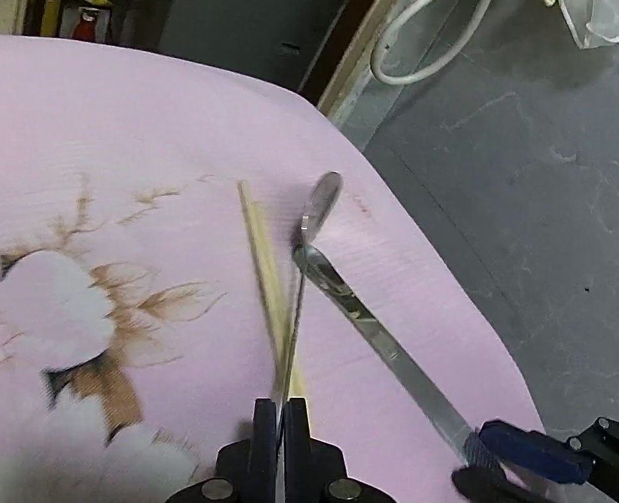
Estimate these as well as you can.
Q: How far away does the spoon near [314, 209] sit from the point where this was shot (millimeters)? No need to be exact.
A: It's roughly 228 millimetres from the lens.
Q: Estimate the real-world distance between the spoon near [314, 209] and point [462, 399]. In millimeters, please. No need to be exact.
A: It's about 131 millimetres.
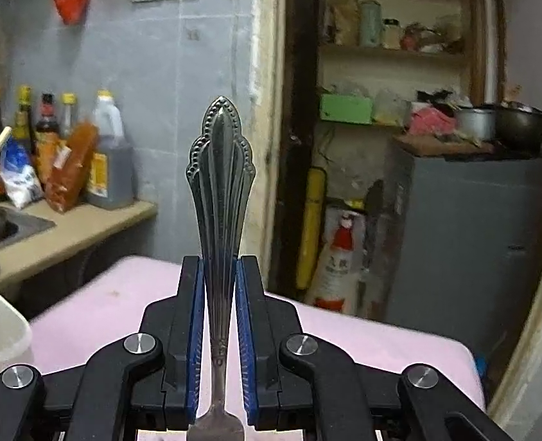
Q: How far away does point [318, 161] sit from the point where this was shot (millimeters)? No need to be exact.
A: It's roughly 2059 millimetres from the lens.
Q: Estimate the real-world distance between point [106, 110] and point [318, 161]. In millimeters, please. No need to be exact.
A: It's about 1428 millimetres.
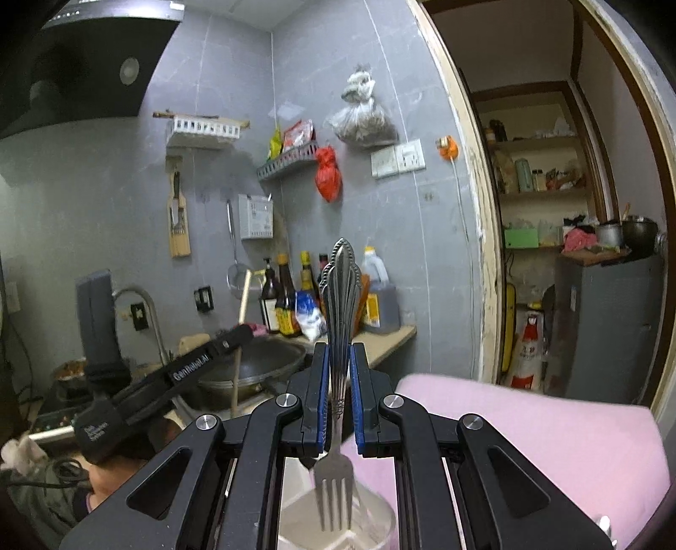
Q: How far away does the pink cloth near [528, 432] sit from the point where this was shot (millimeters)? No need to be exact.
A: It's roughly 228 millimetres from the lens.
Q: Estimate the real-world distance between the pink cloth near [528, 432] and point [183, 145]. In millimeters, please. No need to be exact.
A: It's about 1124 millimetres.
